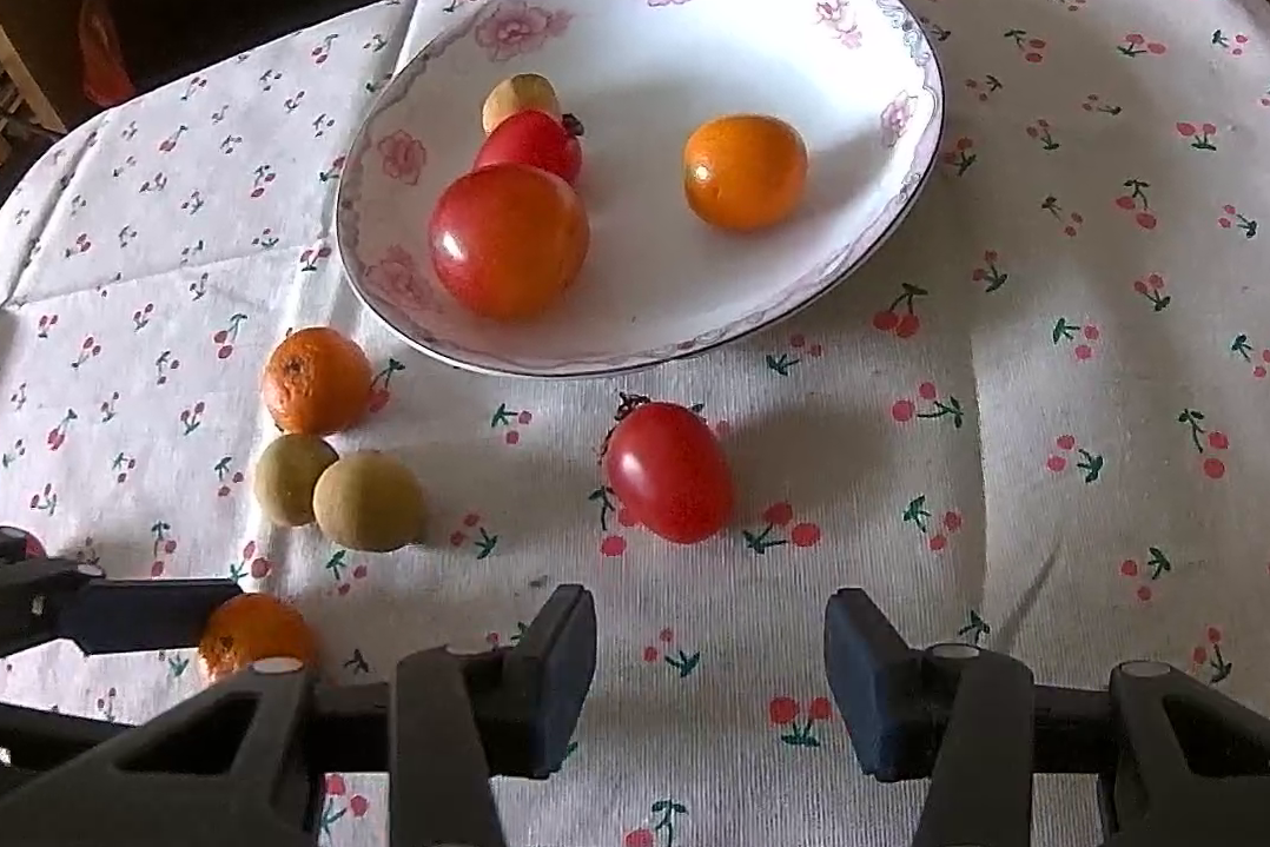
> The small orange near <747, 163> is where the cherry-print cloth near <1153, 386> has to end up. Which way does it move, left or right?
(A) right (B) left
B
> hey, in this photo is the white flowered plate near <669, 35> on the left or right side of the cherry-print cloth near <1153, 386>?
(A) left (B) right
A
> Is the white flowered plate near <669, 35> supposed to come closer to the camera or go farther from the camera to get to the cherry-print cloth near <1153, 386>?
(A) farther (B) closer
B
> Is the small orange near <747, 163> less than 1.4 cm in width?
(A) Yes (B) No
B
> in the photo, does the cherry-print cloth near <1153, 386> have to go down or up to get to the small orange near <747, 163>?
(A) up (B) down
A
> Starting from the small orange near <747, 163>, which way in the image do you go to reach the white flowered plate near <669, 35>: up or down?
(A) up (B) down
A
